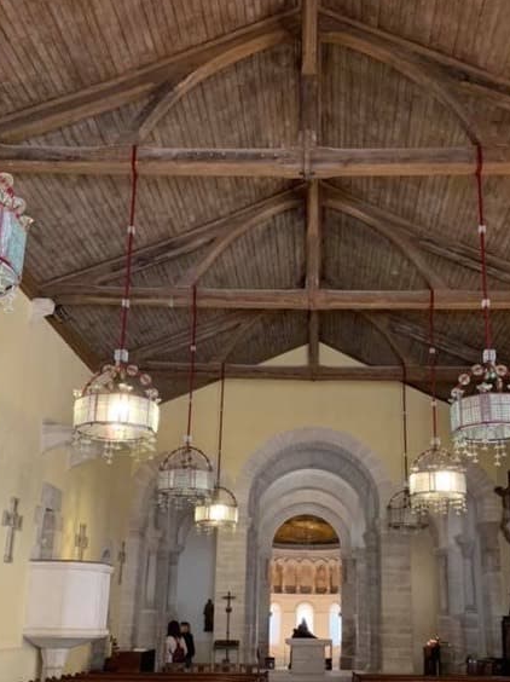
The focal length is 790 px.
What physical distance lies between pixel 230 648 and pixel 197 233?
9171 mm

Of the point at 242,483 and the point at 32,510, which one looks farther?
the point at 242,483

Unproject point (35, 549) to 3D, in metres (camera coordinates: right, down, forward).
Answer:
(-3.23, 3.08, 11.74)

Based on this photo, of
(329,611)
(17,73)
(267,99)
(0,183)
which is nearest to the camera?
(0,183)

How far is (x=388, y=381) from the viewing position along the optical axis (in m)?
17.5

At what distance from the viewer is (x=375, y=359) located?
17.4 m

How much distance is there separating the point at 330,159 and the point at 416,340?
777 centimetres

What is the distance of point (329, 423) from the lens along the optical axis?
57.0ft

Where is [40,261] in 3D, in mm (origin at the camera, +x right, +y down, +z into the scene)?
(-3010, -1101, 11492)

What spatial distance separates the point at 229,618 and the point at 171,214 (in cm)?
883

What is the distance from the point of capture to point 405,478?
16710mm

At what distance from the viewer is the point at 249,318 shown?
1594cm

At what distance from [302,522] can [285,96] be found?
21.9 metres

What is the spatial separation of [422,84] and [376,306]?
171 inches

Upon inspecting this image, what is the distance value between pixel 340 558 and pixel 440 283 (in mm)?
18172

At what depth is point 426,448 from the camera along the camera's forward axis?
56.0ft

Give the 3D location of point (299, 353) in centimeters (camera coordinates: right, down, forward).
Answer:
(99, 29, 1768)

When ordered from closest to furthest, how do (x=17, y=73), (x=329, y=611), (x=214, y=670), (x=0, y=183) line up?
(x=0, y=183) < (x=17, y=73) < (x=214, y=670) < (x=329, y=611)

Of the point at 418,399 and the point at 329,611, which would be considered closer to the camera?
the point at 418,399

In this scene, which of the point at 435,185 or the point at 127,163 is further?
the point at 435,185

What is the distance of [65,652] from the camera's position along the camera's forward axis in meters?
11.8

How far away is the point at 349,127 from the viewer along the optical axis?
426 inches

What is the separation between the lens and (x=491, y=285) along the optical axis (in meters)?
12.3
